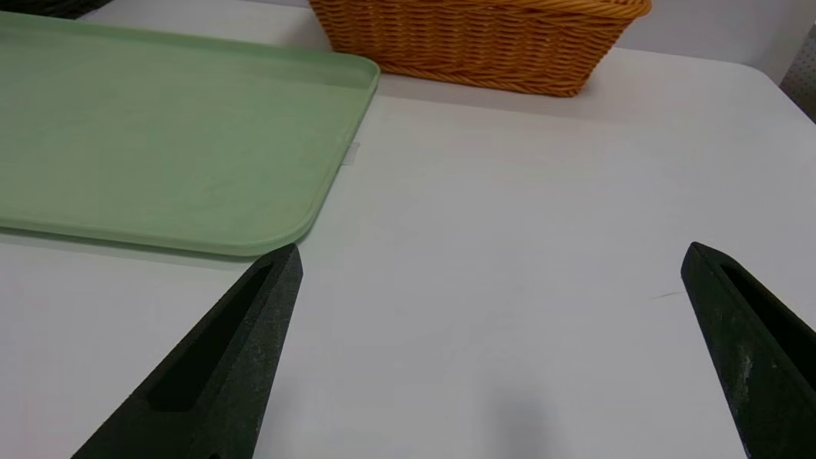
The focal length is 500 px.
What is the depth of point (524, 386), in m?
0.22
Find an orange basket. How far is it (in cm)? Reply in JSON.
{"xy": [481, 42], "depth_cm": 41.0}
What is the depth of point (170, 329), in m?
0.22
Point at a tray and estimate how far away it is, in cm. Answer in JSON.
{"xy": [142, 130], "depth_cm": 33.7}
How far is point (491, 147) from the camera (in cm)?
36.7
